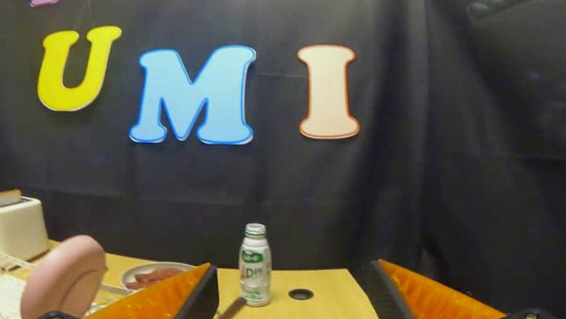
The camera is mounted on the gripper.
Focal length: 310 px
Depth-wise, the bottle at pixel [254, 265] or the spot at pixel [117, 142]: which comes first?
the bottle at pixel [254, 265]

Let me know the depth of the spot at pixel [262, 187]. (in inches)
31.4 in

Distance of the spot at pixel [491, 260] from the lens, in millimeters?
546 mm

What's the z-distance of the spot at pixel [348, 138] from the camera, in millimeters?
821 mm

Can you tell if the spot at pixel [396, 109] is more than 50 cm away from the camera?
yes

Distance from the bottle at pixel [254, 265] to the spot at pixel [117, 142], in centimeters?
55.3 cm

